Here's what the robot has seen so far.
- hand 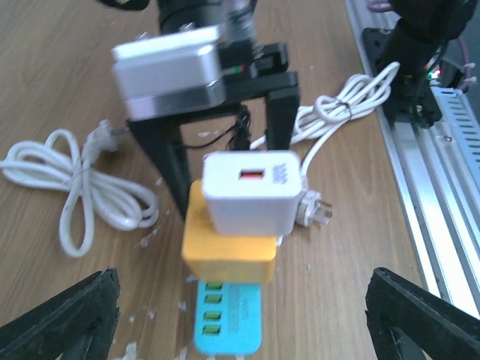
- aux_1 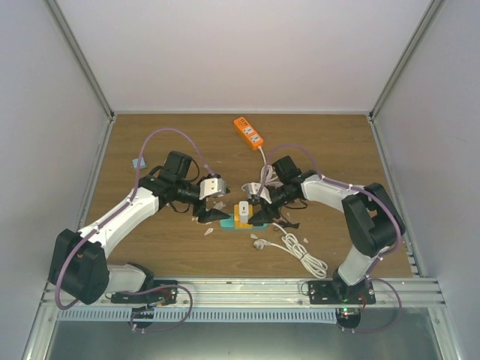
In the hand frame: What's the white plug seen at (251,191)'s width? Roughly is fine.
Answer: About 5 centimetres
